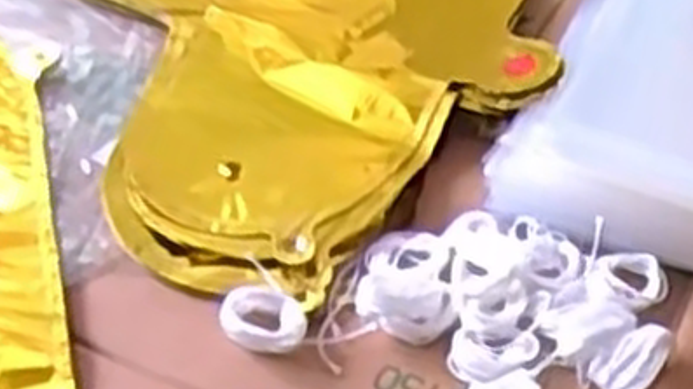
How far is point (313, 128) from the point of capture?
0.57m

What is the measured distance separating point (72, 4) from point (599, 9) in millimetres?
250

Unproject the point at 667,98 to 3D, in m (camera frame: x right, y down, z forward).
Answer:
(0.133, -0.040, 0.542)

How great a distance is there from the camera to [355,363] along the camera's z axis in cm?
48.7

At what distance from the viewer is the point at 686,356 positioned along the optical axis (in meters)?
0.48

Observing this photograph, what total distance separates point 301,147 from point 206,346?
107 millimetres

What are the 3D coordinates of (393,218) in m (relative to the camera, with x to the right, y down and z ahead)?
(0.019, 0.010, 0.529)

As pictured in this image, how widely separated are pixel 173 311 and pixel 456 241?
4.35 inches

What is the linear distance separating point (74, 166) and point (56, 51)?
8.4cm

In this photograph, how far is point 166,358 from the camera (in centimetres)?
49.3

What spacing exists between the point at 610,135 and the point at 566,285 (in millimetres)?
66

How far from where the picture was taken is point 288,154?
55.9 centimetres

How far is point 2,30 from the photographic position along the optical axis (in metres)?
0.64

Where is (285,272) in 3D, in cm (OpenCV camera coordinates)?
(-2.3, 3.0, 50.9)

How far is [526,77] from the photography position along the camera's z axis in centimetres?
57.0

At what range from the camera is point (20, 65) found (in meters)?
0.61

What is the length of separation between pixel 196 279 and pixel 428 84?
136 millimetres

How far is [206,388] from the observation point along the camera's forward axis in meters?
0.48
